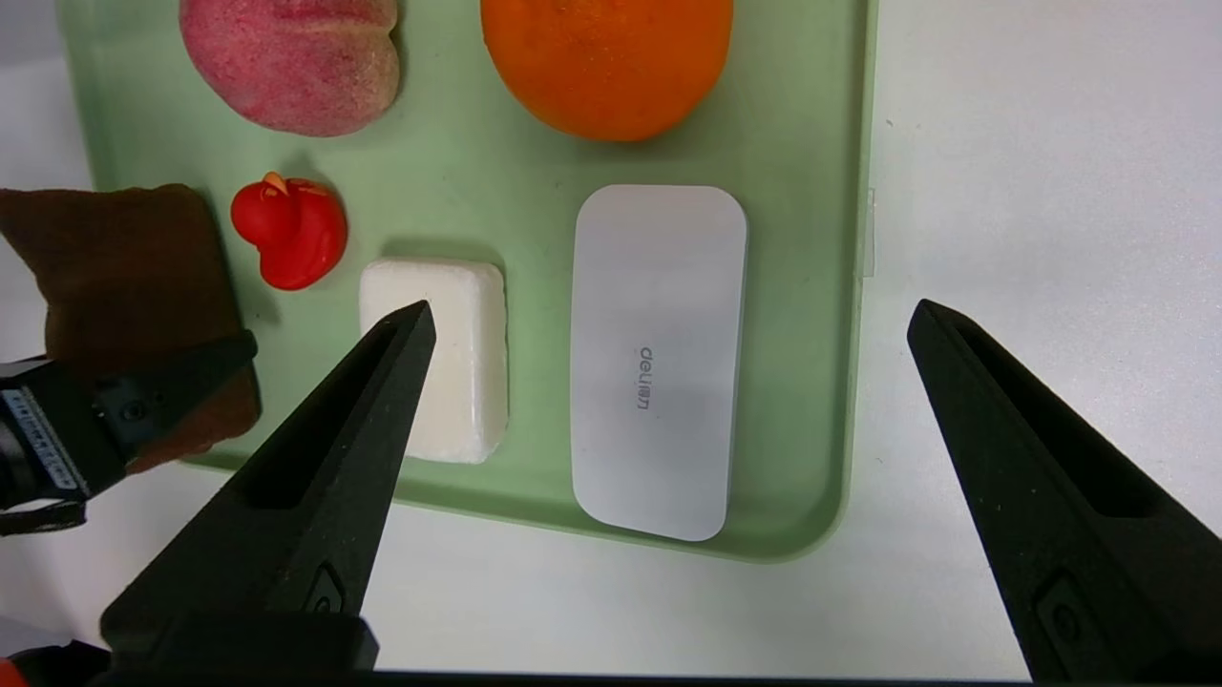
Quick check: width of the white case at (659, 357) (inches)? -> It measures about 2.4 in.
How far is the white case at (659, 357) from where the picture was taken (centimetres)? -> Looks like 22.0 cm.
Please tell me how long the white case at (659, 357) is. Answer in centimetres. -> Estimated 12.9 cm.
